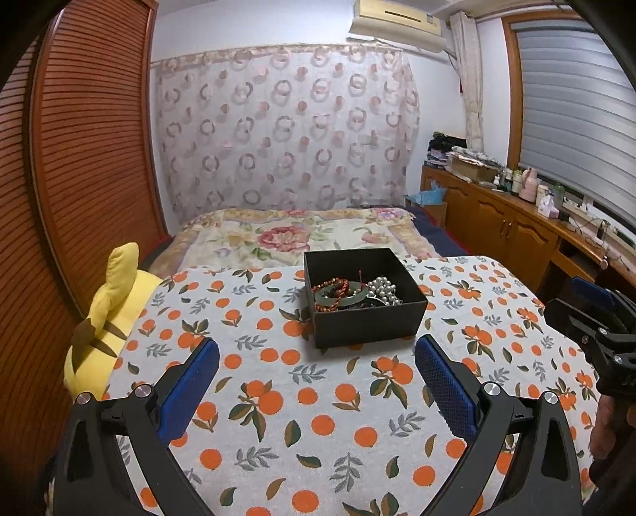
[request] i need the depth for the spot at <278, 417>
(in m) Roughly is fine. Use a full sentence.
[reply] The camera's distance to the spot at <278, 417> comes out to 0.2 m.
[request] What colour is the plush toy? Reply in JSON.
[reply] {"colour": "yellow"}
[request] Give me the depth of the spot at <380, 230>. (in m) Roughly is fine. Use a full sentence.
[reply] The estimated depth of the spot at <380, 230> from the camera is 1.3 m.
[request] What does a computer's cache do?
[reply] It keeps frequently used data close at hand so it can be fetched faster.
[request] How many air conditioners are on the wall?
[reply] Just one
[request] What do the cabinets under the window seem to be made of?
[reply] They seem to be made of wood.
